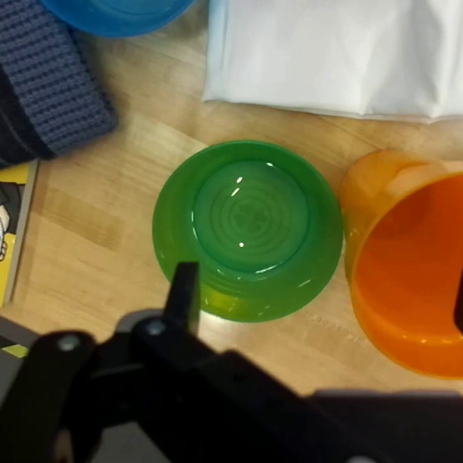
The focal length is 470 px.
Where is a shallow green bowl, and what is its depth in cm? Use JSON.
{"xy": [250, 218], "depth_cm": 33.9}
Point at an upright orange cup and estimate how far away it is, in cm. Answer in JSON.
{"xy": [443, 244], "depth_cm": 29.3}
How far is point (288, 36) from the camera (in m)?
0.298
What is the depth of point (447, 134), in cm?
31.1
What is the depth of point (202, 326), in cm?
37.1
